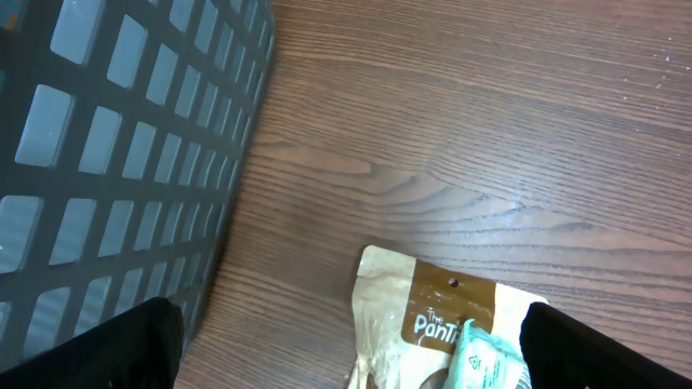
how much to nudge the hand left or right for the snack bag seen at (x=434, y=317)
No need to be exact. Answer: From here, 7 cm to the right.
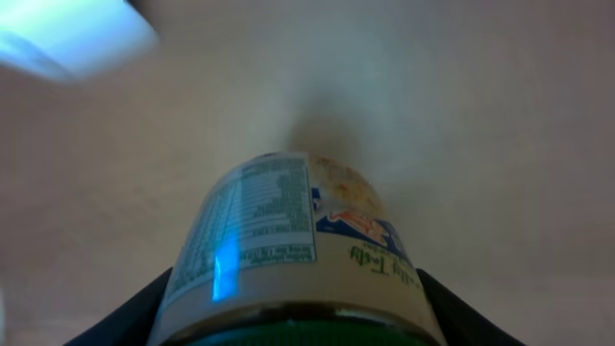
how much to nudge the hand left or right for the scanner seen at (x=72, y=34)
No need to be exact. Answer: From here, 14 cm to the left.
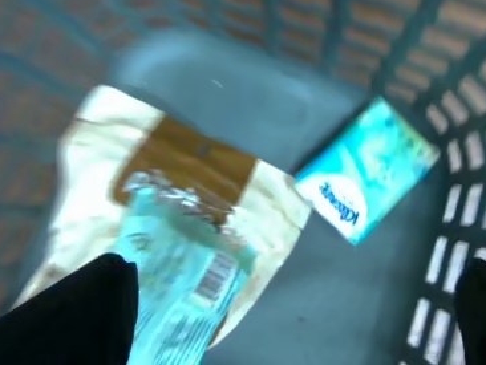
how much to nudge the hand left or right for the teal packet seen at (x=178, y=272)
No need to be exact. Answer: From here, 6 cm to the left.
